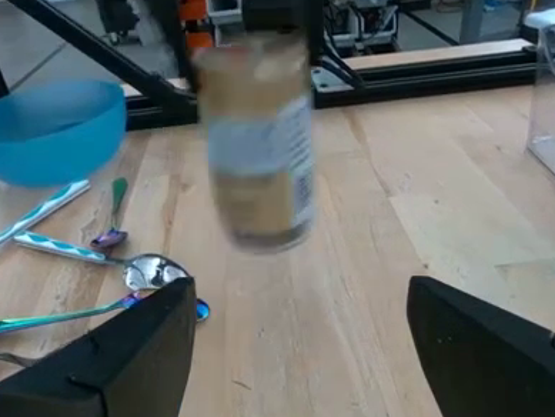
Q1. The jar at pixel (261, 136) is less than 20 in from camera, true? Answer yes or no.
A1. yes

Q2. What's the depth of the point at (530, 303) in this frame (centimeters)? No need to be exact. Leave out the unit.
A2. 29

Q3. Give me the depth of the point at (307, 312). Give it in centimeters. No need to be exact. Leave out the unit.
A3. 30

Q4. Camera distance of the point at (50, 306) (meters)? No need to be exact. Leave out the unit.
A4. 0.32

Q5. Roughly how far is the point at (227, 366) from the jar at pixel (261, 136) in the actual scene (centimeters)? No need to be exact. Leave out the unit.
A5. 14

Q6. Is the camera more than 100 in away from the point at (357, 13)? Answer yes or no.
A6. no

